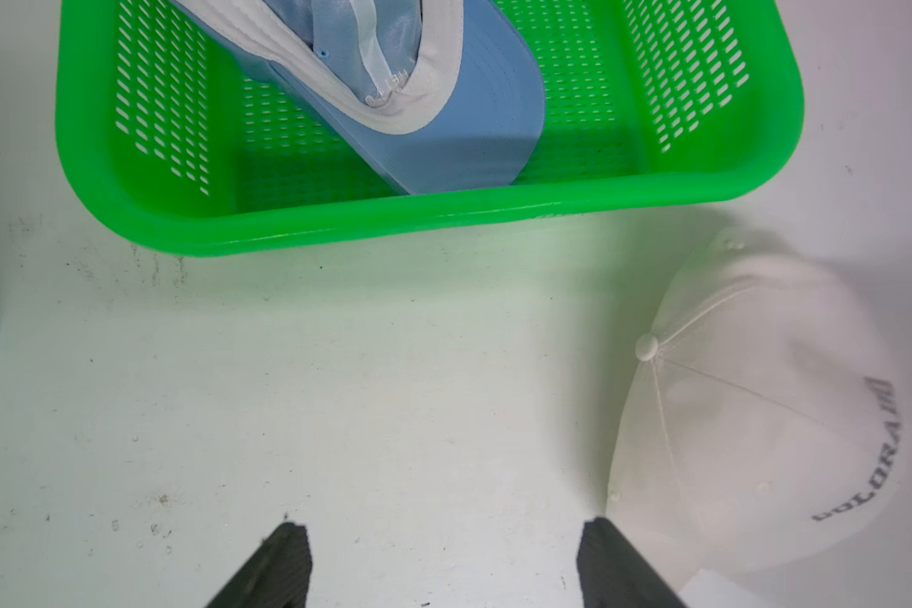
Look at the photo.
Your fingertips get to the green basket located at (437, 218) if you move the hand 0.5 cm left, 3.1 cm up and 13.0 cm forward.
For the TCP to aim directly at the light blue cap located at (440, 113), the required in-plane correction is 0.5 cm left and 6.4 cm up.
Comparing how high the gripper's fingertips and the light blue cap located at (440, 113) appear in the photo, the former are lower.
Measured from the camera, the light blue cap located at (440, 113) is 30.4 cm away.
